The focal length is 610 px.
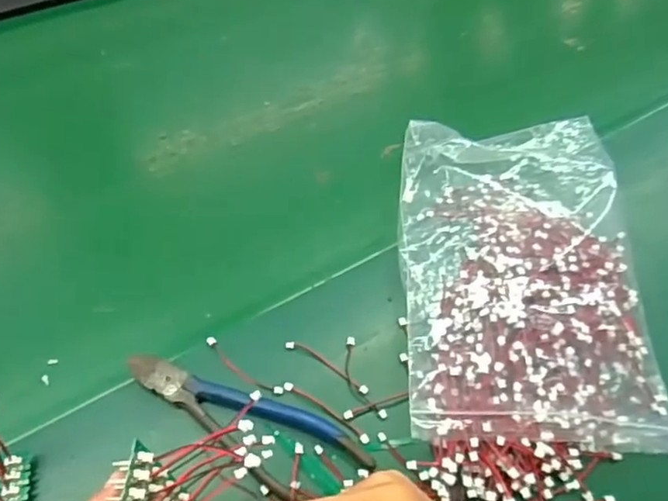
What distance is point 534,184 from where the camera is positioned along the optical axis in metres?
0.447

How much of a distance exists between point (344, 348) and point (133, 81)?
12.18 inches

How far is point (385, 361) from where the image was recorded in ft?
1.226

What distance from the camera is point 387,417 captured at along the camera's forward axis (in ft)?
1.164

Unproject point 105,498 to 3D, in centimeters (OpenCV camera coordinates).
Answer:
(-9.5, 10.3, 24.8)

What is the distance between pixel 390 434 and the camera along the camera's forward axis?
0.350 meters

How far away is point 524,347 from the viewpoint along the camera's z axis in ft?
1.159

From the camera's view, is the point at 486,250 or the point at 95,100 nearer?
the point at 486,250

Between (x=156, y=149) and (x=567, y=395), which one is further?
(x=156, y=149)

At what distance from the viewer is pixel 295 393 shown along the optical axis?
356 mm

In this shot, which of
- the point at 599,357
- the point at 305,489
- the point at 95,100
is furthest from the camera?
the point at 95,100

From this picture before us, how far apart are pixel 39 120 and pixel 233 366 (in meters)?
0.278

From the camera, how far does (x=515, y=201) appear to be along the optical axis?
44.1 cm

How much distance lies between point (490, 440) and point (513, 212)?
168 millimetres

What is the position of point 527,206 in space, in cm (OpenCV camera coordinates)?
(13.8, -3.1, 43.4)

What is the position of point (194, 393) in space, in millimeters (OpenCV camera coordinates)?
(-79, 81, 340)

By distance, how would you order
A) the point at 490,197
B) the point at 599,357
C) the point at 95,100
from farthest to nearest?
1. the point at 95,100
2. the point at 490,197
3. the point at 599,357

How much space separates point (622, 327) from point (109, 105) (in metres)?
0.426

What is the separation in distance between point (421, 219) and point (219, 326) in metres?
0.165

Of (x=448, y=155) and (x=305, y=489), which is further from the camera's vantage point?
(x=448, y=155)

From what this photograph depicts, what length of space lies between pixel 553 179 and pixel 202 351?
276 millimetres

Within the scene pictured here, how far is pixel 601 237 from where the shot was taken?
1.368ft

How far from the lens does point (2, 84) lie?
0.482m
